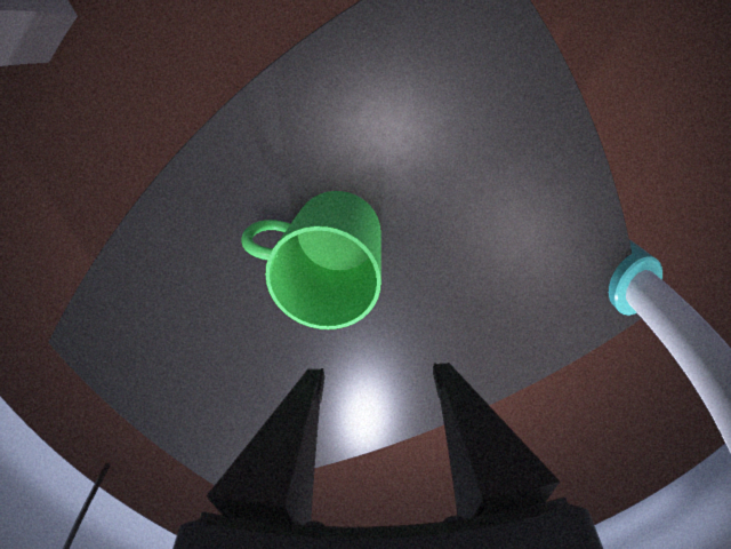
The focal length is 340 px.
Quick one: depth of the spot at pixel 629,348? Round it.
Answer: 121 cm
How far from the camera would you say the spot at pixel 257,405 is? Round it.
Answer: 50 cm
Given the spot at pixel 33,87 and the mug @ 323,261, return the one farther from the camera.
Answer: the spot at pixel 33,87
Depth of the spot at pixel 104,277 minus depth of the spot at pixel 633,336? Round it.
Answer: -79 cm
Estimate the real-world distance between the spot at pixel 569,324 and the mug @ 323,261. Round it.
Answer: 34 cm
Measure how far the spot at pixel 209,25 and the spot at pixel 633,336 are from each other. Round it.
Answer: 200 cm
